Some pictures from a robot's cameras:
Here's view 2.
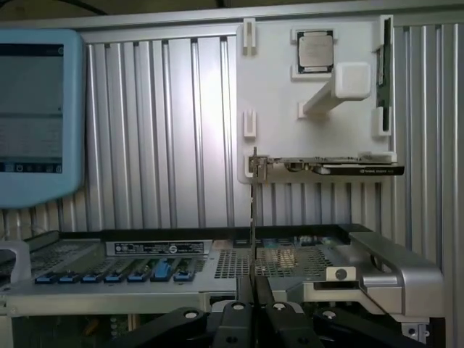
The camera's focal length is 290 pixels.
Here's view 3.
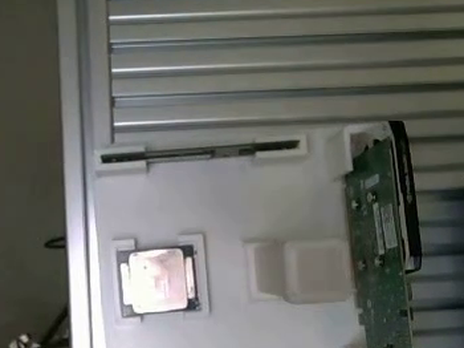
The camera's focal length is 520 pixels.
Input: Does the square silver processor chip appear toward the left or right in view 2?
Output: Right
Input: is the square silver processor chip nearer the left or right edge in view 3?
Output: Left
